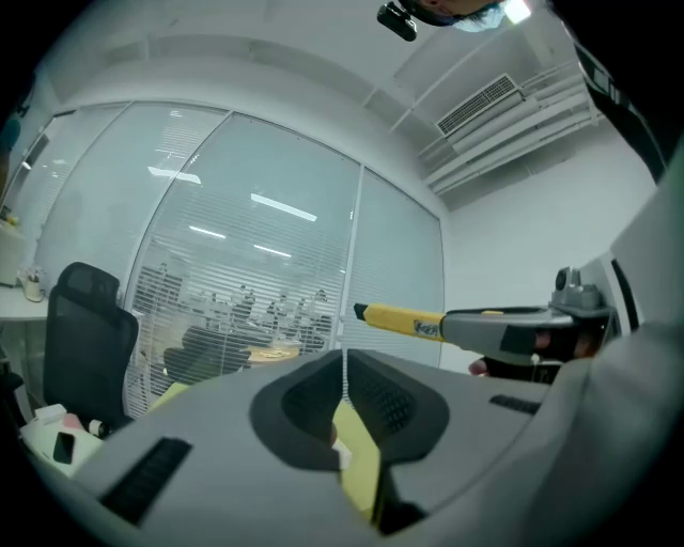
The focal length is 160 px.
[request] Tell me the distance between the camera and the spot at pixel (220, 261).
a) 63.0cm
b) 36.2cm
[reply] a
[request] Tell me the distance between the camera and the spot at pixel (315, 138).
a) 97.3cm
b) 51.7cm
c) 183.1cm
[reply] a
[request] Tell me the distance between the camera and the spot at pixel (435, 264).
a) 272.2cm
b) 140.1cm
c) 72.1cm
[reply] b
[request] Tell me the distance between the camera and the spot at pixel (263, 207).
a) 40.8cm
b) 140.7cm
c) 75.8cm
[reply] c
